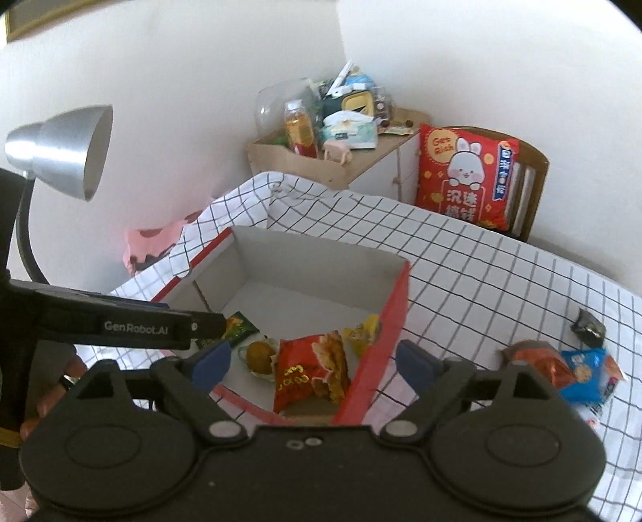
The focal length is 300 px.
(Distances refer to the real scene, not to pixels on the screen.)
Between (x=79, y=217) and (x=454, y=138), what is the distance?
3.635ft

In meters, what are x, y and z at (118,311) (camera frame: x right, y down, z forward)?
(-0.084, 0.016, 0.107)

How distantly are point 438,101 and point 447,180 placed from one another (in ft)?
1.039

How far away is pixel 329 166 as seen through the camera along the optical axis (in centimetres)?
67.6

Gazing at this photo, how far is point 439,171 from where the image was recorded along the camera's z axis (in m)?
0.917

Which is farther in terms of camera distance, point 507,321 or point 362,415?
point 507,321

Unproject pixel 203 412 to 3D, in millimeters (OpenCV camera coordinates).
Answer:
(-26, 32, 61)

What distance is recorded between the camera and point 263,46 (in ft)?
2.317

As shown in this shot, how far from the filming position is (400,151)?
841mm

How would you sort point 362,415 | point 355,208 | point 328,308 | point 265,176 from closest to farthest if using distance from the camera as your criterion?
point 362,415
point 328,308
point 355,208
point 265,176

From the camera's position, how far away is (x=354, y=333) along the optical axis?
0.354 m

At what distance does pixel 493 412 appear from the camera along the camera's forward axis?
0.183ft

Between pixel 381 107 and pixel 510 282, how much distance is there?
2.698ft

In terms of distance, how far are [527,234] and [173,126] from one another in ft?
3.906

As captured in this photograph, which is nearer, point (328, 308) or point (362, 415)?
point (362, 415)

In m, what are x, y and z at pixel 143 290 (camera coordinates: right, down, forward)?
(-0.329, 0.032, 0.503)

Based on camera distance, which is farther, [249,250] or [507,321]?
[249,250]

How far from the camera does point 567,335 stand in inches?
11.97

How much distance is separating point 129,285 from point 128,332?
477 mm

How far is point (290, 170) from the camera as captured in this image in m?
0.741

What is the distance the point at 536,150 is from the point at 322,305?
88.4 centimetres

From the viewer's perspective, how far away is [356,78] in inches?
36.09

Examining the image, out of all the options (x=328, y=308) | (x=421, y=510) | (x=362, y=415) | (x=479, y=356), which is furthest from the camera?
(x=328, y=308)
